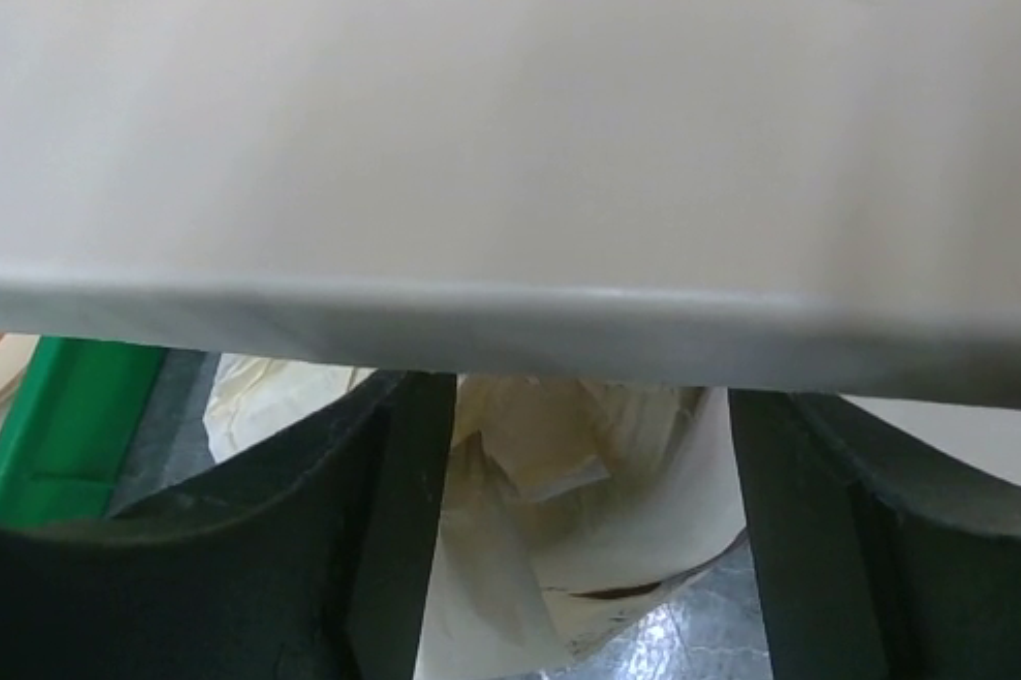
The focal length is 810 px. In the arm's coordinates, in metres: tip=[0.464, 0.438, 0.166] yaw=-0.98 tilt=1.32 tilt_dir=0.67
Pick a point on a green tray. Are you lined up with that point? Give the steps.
Green tray: pixel (71, 424)
Going straight down, the gripper lands at: (591, 352)
Error right in the image ≈ -0.250 m
Error up in the image ≈ 0.026 m (measured in the arm's xy plane; from this camera angle, the point appears below the landing spot)
Image right, in the arm's axes = (cos(yaw), sin(yaw)) = (cos(-0.98), sin(-0.98)) = (0.557, -0.830)
Image up, in the arm's axes = (-sin(yaw), cos(yaw)) = (0.830, 0.557)
Move = error right · image right + error up · image up = -0.250 · (0.557, -0.830) + 0.026 · (0.830, 0.557) = (-0.118, 0.222) m
Goal = tip + move = (0.464, 0.438) + (-0.118, 0.222) = (0.346, 0.660) m
Length of the move = √((-0.118)² + 0.222²) = 0.251 m
Lined up (within 0.02 m)? 0.251 ≥ 0.02, so no
